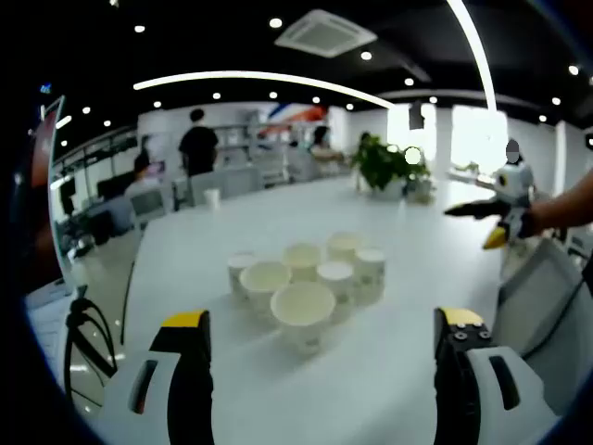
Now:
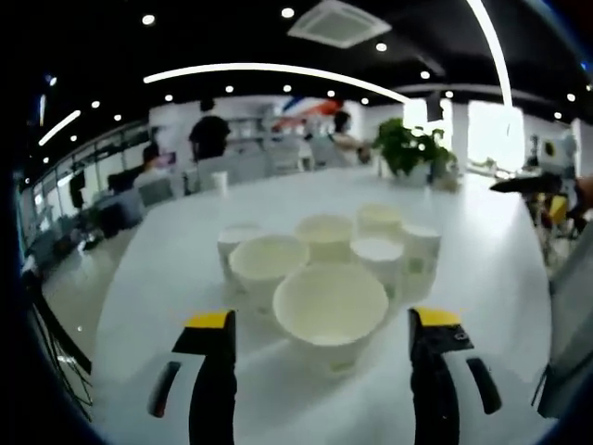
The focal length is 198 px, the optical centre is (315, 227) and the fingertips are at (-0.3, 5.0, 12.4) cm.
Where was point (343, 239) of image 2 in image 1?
[313, 264]
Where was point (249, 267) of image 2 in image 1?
[251, 283]
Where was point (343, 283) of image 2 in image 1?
[311, 293]
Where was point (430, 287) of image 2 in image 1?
[381, 293]
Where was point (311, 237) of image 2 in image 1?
[292, 263]
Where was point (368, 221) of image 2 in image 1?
[333, 248]
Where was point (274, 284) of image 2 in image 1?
[269, 295]
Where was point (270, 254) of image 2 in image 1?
[265, 274]
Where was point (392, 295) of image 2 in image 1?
[346, 301]
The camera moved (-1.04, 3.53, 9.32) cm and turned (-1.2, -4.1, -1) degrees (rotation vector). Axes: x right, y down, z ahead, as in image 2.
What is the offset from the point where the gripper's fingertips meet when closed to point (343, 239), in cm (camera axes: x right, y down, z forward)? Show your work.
Same point in image 1: (313, 264)
Lens distortion: small
Without the rotation = (313, 264) rotated by (1.2, 4.1, 1) degrees = (327, 260)
Shift in y = 260 - 239 = 21 px
Pixels from centre = 260 - 227 = 33 px
Depth = (focal length * move down - pixels from centre * move ahead) / shift = (198 * 3.53 - 33 * 9.32) / 21 = (698.94 - 307.56) / 21 = 391.38 / 21 = 18.6 cm
Right of the camera = (x - centre x) * depth / focal length = (343 - 315) * 18.6 / 198 = 2.6 cm
Down from the camera = (y - centre y) * depth / focal length = (239 - 227) * 18.6 / 198 = 1.1 cm
Offset = (right, down, depth) - fingertips = (2.6, 1.1, 18.6) - (-0.3, 5.0, 12.4) = (2.9, -3.9, 6.2) cm
Between the fingers? no
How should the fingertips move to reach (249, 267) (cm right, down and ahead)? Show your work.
Same point in image 1: (251, 283)
Lens distortion: too large to triangulate
Depth by eye ~ 15.8 cm
Right of the camera ~ -5.5 cm
Down from the camera ~ 3.4 cm
Offset = (right, down, depth) - fingertips = (-5.5, 3.4, 15.8) - (-0.3, 5.0, 12.4) = (-5.2, -1.6, 3.4) cm
Between the fingers? no
